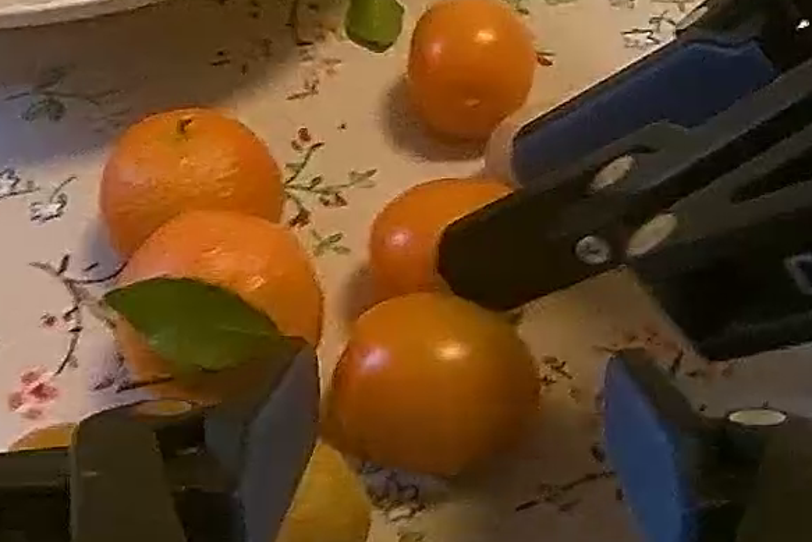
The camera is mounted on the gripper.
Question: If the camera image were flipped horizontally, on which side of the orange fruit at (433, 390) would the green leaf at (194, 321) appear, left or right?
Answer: right

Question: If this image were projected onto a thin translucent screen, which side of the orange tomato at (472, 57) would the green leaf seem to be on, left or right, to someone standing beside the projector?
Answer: left

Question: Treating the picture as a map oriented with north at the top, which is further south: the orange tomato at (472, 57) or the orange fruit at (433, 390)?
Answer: the orange fruit

